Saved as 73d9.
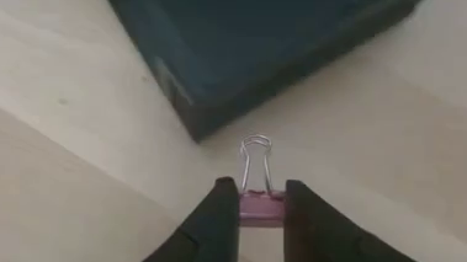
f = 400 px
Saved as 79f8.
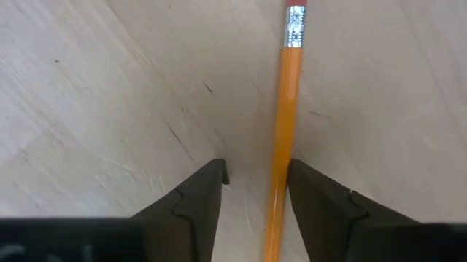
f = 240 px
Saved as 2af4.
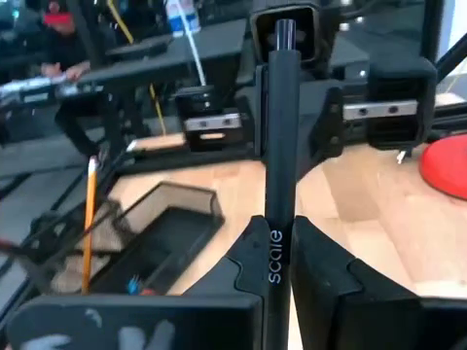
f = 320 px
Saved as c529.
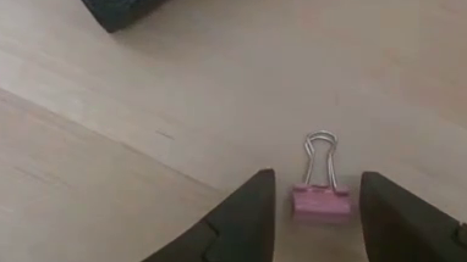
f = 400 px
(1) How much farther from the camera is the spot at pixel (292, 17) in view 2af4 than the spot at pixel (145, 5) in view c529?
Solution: 91 mm
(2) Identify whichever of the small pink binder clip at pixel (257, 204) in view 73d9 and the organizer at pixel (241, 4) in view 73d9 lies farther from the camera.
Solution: the organizer
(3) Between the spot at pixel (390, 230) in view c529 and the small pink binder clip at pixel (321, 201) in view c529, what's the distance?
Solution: about 27 mm
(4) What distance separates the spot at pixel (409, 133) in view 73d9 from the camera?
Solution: about 162 mm
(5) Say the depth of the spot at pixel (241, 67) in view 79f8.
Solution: about 79 mm
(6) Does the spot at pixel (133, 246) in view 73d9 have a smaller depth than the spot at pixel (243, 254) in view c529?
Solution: nope
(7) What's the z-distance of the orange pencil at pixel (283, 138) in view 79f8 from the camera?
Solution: about 86 mm
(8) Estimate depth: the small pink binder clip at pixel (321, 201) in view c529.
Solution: about 106 mm
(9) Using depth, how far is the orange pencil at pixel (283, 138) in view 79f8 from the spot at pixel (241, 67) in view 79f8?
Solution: about 29 mm
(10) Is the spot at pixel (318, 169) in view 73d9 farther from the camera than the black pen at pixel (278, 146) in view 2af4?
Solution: yep
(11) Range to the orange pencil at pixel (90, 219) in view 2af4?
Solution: about 346 mm
